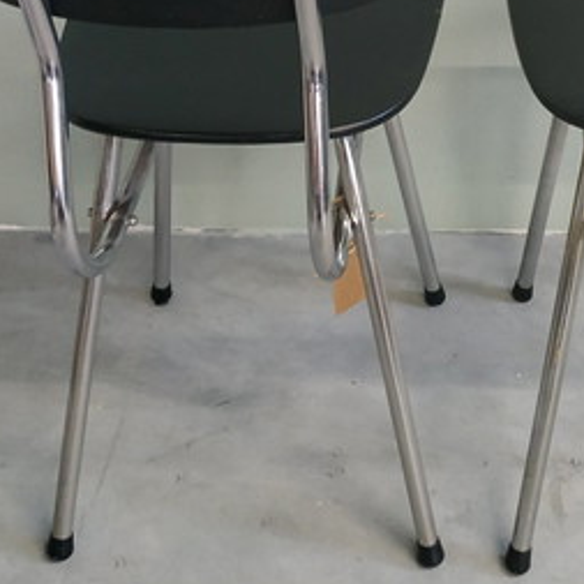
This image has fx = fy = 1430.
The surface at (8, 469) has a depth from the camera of 1.57 m.
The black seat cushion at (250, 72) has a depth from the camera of 1.38 m.
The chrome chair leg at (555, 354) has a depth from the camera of 1.40 m.
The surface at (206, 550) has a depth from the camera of 1.47 m.
